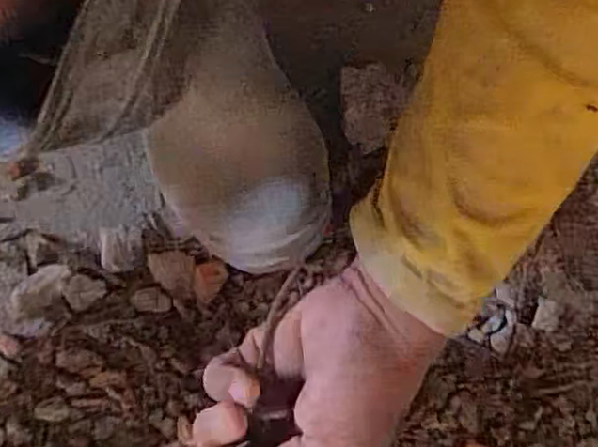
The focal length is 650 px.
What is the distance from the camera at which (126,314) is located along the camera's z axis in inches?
15.94

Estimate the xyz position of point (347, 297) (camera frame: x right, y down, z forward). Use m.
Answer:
(0.023, 0.034, 0.294)

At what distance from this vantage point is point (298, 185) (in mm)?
381

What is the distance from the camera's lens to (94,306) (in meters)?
0.41

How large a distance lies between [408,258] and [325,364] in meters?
0.06

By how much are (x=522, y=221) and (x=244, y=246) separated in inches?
6.82

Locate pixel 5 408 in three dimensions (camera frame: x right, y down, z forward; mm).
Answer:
(-170, 108, 388)

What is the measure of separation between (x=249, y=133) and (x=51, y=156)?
0.527 ft

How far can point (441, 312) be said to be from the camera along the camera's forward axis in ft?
0.91

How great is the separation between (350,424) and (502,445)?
137 mm

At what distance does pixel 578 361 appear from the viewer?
0.39 m

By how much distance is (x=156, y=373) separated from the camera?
39.0cm

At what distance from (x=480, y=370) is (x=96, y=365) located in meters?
0.23

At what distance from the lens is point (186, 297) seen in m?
0.41

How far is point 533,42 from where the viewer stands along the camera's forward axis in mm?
236

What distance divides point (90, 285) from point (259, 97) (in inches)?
6.05

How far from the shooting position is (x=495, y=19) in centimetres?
24.6

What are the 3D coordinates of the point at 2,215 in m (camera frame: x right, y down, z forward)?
(-0.197, -0.005, 0.447)

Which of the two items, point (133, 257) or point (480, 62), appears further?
point (133, 257)
